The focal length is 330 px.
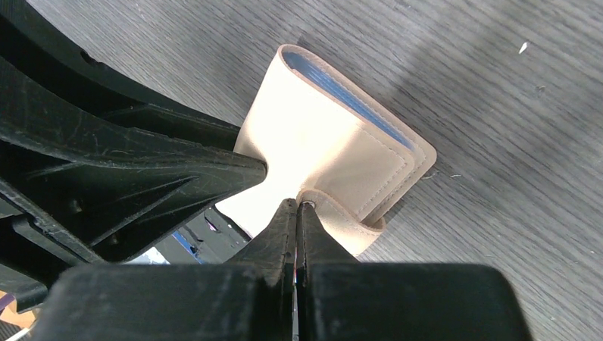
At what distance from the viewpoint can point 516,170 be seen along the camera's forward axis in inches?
4.56

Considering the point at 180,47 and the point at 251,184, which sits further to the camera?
the point at 180,47

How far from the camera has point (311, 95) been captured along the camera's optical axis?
0.125 meters

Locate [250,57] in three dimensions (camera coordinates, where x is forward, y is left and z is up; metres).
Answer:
(0.161, 0.025, 0.055)

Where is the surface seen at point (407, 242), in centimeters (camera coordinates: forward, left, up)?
(15.3, -5.0, -3.4)

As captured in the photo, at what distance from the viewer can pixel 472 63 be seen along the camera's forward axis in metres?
0.110

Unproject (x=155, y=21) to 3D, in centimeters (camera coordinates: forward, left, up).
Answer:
(18.7, 8.4, 8.6)

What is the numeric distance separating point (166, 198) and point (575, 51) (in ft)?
0.490

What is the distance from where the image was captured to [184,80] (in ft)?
0.636

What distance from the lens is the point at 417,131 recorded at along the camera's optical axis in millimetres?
130

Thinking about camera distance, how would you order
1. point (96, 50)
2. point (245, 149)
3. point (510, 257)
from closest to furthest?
point (510, 257), point (245, 149), point (96, 50)

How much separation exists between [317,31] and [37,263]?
0.445 feet

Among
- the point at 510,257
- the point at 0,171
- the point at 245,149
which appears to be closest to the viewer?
the point at 0,171

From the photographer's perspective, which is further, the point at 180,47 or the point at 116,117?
the point at 180,47

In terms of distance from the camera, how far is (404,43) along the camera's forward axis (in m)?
0.119

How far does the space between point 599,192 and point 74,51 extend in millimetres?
183

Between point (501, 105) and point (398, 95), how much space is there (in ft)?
0.118

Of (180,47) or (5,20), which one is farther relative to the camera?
(180,47)

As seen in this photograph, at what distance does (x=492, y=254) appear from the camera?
0.133m

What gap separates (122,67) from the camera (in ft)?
0.731

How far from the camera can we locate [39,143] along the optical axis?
8.1 cm

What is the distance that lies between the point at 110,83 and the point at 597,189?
0.563ft

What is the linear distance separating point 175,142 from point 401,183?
8.9cm
